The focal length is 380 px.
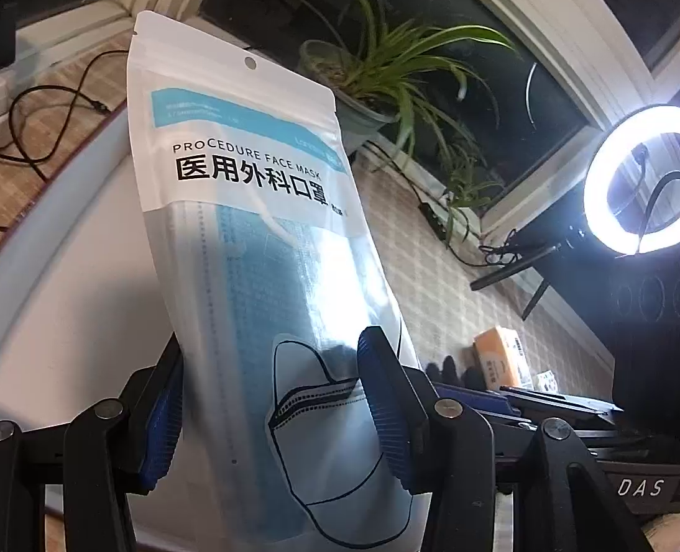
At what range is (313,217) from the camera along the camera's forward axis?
0.145 meters

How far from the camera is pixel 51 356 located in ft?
0.629

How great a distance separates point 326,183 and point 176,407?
0.111m

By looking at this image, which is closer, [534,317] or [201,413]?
[201,413]

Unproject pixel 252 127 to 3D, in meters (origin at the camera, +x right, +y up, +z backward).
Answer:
(-0.034, 0.060, -0.144)

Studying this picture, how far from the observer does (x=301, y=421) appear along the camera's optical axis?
0.354 feet

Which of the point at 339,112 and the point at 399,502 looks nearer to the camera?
the point at 399,502

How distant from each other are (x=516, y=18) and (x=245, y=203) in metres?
0.522

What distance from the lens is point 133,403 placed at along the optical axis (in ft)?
0.250

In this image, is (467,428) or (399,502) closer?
(467,428)

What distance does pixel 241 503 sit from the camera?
0.292ft

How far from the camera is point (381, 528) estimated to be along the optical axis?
0.340 ft

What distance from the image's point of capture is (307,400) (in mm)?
112

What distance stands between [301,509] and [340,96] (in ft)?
1.297

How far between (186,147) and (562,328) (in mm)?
933

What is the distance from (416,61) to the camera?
1.301 ft

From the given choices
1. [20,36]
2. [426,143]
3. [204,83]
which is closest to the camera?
[204,83]

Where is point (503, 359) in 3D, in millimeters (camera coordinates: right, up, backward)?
(209, -108, -448)

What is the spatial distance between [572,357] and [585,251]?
249 mm

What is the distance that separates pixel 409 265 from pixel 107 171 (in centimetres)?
37.9

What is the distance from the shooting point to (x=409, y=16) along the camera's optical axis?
0.462 metres

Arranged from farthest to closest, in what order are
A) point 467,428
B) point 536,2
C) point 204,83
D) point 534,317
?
point 534,317 → point 536,2 → point 204,83 → point 467,428

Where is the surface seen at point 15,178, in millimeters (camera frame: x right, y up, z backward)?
(-263, 74, -222)
